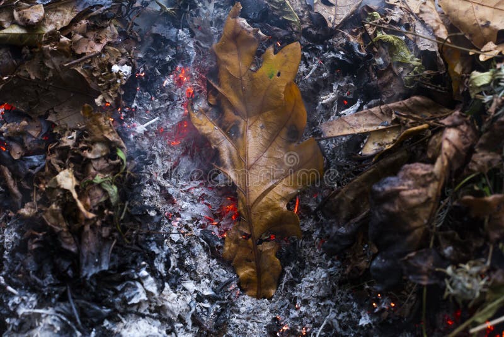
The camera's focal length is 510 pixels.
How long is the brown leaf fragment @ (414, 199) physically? 0.092 metres
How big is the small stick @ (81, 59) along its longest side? 0.024 metres
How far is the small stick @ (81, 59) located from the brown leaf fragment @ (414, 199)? 0.203 metres
